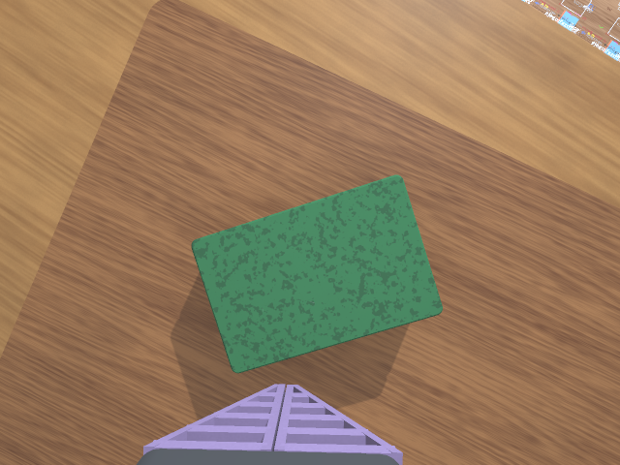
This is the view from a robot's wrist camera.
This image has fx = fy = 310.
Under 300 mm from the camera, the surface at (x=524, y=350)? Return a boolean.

true

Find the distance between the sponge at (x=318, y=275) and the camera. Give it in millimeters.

157

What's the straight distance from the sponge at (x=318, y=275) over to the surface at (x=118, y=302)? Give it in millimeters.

137

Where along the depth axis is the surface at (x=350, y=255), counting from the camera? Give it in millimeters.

156

